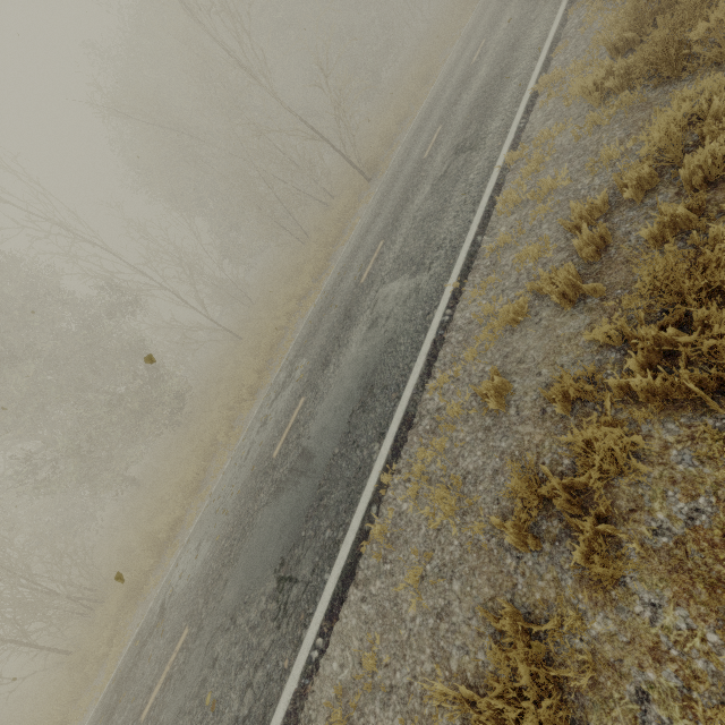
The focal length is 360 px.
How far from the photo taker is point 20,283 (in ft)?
62.0

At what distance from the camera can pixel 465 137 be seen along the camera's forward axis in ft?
31.3

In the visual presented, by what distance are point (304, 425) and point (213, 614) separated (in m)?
3.70

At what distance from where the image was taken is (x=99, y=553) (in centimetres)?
1962

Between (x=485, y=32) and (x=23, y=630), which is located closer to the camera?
(x=23, y=630)

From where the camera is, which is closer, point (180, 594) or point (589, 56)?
point (589, 56)

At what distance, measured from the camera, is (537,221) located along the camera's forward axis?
5.67m

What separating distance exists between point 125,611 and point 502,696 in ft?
42.1

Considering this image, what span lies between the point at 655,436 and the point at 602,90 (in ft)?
20.6

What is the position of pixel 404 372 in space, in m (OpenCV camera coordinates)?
(0.70, 0.16, 6.00)

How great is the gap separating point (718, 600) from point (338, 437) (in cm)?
496

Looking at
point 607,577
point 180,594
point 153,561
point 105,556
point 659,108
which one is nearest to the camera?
point 607,577

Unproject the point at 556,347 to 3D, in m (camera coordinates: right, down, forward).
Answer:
(2.23, -0.18, 4.15)

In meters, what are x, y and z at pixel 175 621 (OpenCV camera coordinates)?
(-3.95, 5.45, 7.63)

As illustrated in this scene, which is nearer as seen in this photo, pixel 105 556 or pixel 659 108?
pixel 659 108

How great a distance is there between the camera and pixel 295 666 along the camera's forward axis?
446 cm

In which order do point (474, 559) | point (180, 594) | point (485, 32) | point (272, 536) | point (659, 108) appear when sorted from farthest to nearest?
point (485, 32) > point (180, 594) > point (272, 536) > point (659, 108) > point (474, 559)

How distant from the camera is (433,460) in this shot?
4.71 m

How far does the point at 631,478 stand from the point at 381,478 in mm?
2929

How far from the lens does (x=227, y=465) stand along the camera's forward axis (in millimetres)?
10961

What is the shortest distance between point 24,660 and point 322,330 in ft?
90.3

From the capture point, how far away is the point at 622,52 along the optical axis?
625 centimetres

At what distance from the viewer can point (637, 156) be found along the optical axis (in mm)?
4746
